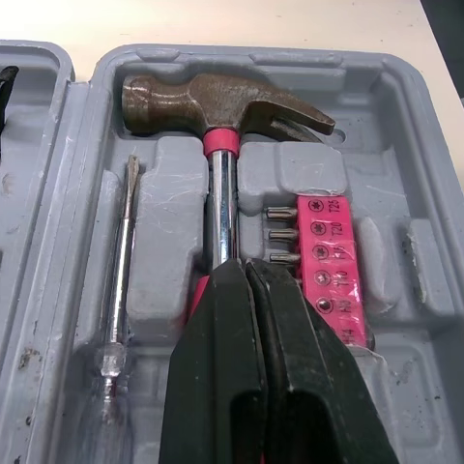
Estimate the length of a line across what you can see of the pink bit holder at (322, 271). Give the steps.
Actual span ≈ 1.7 cm
Endpoints: (300, 275), (358, 267)
Apparent span = √((358 - 300)² + (275 - 267)²) = 59 px
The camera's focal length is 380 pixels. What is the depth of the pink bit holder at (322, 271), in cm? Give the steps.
Depth = focal length · actual span / apparent span = 380 · 1.7 / 59 = 10.9 cm
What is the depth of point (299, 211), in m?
0.115
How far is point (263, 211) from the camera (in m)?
0.121
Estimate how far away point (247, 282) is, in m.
0.086
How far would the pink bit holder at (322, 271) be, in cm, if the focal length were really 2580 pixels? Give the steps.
Depth = focal length · actual span / apparent span = 2580 · 1.7 / 59 = 74.3 cm
